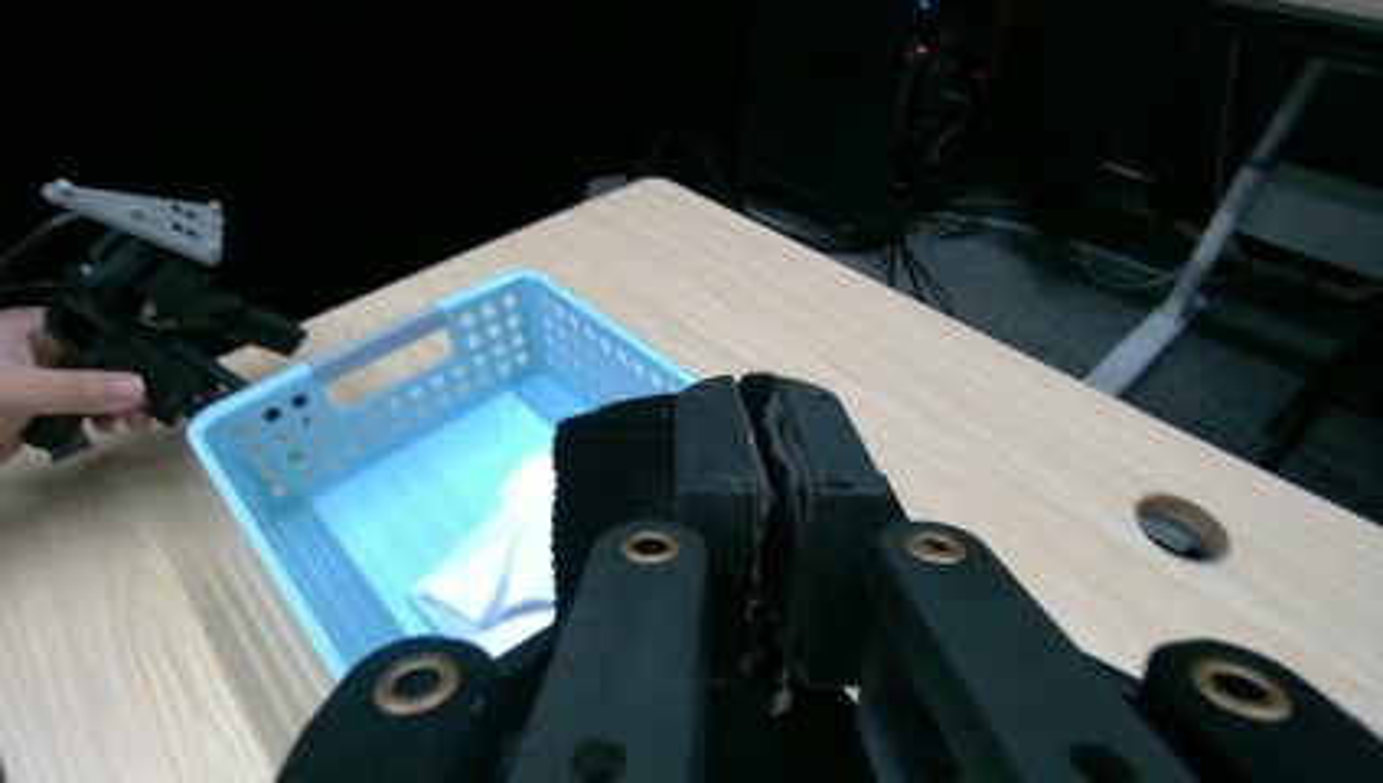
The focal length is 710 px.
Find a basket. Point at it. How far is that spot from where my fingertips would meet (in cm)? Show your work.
Where the fingertips would meet: at (746, 432), depth: about 11.2 cm
Basket: at (363, 481), depth: about 42.7 cm
Forward = object depth - fingertip depth = 42.7 - 11.2 = 31.5 cm
Right of the fingertips: about -20.6 cm
Down from the fingertips: about 4.8 cm
Distance = sqrt(forward^2 + right^2 + down^2) = sqrt(31.5^2 + (-20.6)^2 + 4.8^2) = 37.9 cm
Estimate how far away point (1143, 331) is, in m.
1.49
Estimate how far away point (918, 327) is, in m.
0.55
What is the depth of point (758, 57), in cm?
164.4
